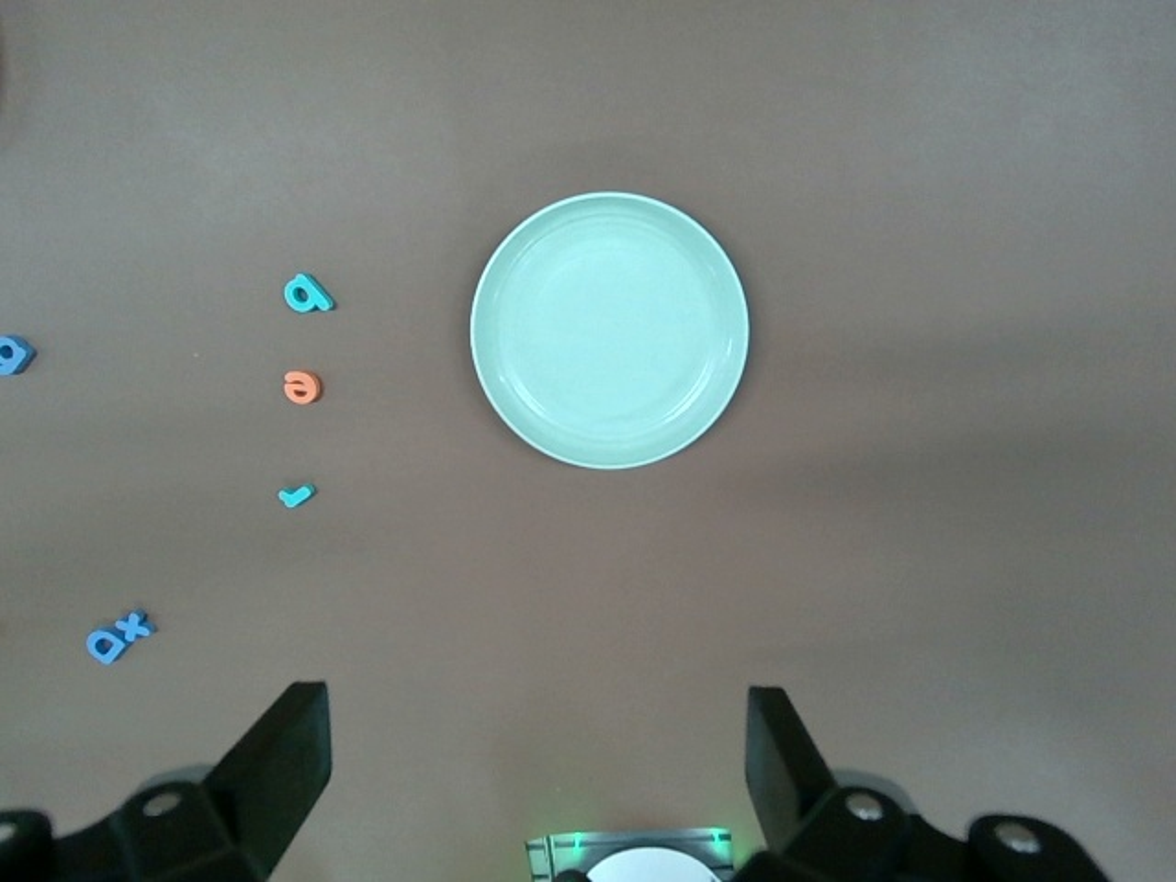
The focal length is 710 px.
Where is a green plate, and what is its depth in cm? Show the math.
Position in the image: (506, 397)
Opposite edges: (471, 331), (748, 331)
Size in the image = 748 - 471 = 277 px
True size ≈ 19.8 cm
Depth = focal length * true size / size in the image = 710 * 19.8 / 277 = 50.8 cm
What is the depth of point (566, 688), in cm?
62.8
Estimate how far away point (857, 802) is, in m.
0.104
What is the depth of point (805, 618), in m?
0.600
